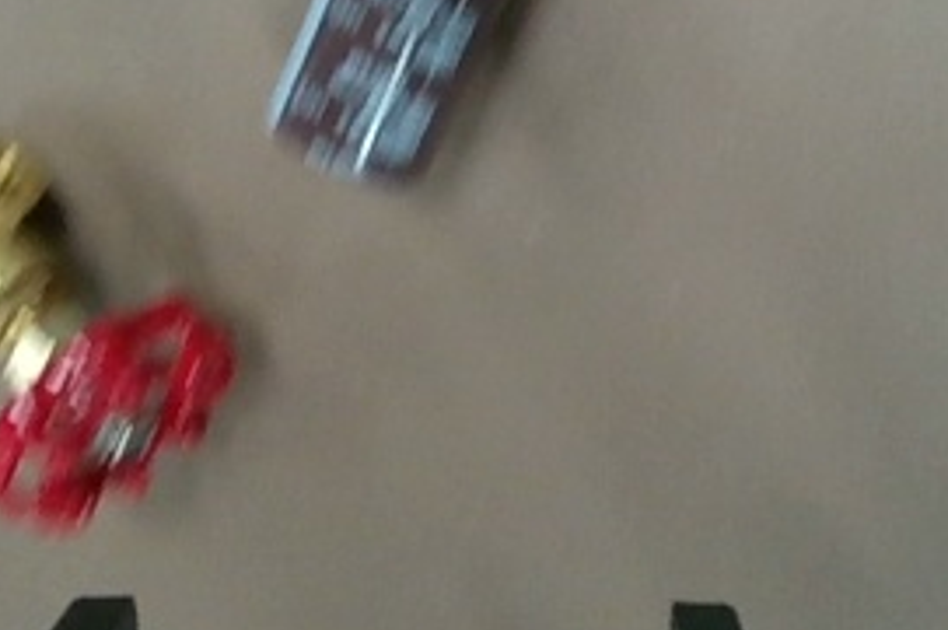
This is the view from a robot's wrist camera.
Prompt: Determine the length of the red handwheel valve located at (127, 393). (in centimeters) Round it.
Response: 5 cm

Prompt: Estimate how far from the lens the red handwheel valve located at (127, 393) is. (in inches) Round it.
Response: 9 in

